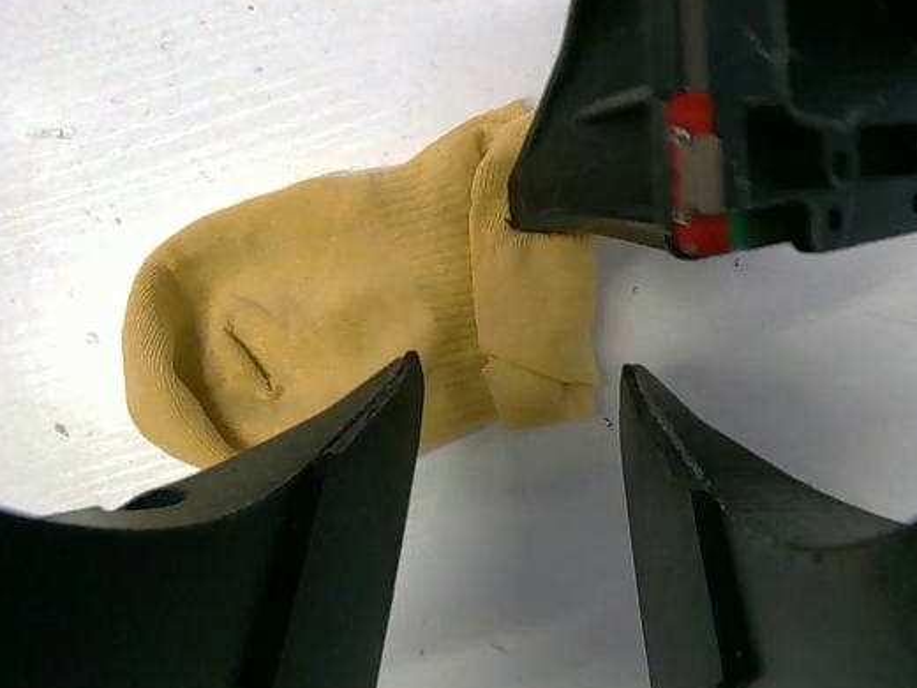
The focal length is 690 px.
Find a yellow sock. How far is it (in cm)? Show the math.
Position in the image: (290, 295)
Edge pixels: (124, 342), (594, 252)
Apparent size = √((594 − 124)² + (342 − 252)²) = 479 px
True size ≈ 11.2 cm
Distance from the camera = focal length × true size / apparent size = 690 × 11.2 / 479 = 16.1 cm
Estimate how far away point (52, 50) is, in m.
0.181
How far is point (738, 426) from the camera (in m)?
0.190
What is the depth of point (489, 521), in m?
0.183
